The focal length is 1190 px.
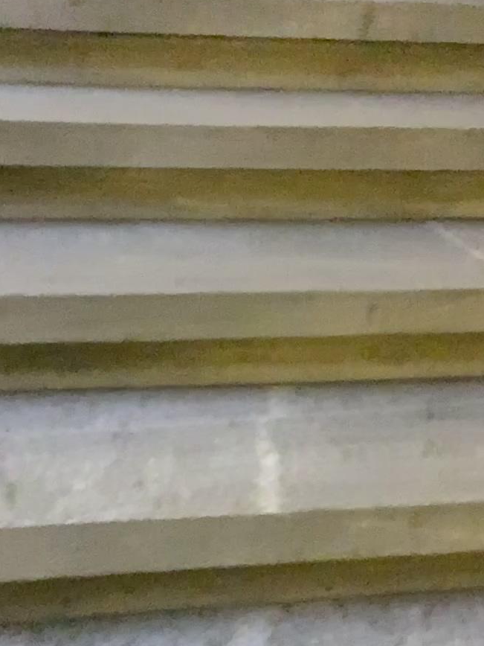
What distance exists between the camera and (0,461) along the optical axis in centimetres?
137

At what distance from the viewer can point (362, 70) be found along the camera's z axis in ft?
7.30

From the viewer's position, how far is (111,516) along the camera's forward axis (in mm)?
1276

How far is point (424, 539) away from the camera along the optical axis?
138 cm

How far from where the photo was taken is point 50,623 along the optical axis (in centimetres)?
132

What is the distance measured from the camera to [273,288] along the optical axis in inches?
62.2

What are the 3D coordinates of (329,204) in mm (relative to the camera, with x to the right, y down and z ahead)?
(139, -187, 1940)

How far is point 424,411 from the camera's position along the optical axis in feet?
5.26

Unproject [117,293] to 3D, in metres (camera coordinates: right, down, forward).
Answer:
(-0.16, -0.04, 1.54)

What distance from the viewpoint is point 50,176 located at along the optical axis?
1.88 meters

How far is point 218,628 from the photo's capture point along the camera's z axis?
1.34 meters
